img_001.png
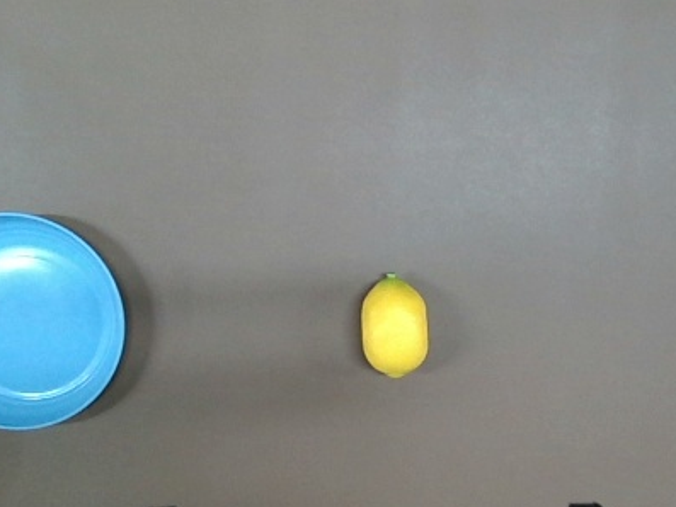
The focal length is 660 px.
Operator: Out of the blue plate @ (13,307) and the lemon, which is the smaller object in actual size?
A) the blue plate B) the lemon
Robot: B)
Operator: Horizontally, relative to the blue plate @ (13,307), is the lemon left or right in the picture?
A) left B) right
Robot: B)
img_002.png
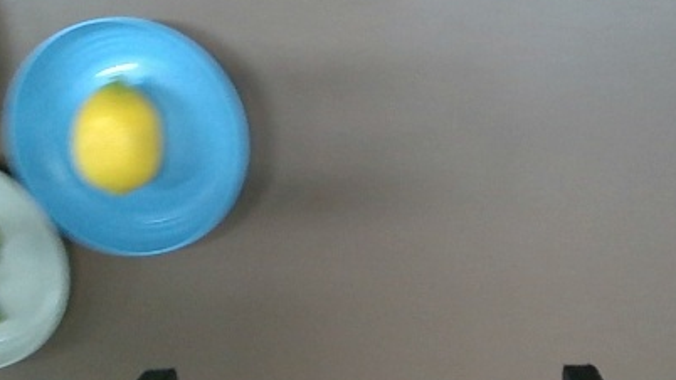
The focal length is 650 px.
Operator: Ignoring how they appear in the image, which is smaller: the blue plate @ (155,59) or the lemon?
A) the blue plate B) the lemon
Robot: B)
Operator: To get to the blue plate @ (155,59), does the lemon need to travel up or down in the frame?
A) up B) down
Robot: A)
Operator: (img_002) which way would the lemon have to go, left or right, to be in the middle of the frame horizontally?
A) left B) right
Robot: B)
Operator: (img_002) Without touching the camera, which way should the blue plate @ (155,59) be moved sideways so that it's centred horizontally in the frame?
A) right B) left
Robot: A)
